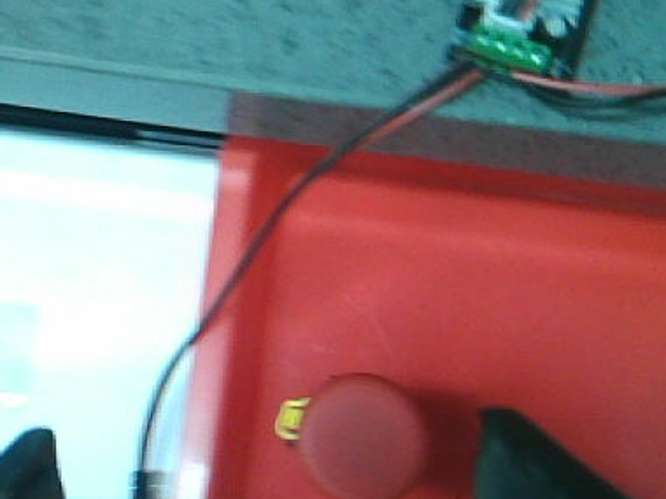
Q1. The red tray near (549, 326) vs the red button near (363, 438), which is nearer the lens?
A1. The red button is in front.

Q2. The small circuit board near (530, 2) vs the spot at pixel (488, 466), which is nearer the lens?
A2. The spot at pixel (488, 466) is in front.

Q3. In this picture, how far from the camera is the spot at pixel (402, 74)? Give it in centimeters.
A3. About 25.0 centimeters.

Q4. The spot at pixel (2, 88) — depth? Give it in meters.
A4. 0.272 meters from the camera.

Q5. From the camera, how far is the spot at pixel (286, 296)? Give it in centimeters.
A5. The camera is 32.7 centimeters from the spot at pixel (286, 296).

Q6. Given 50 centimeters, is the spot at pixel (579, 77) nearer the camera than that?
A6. yes

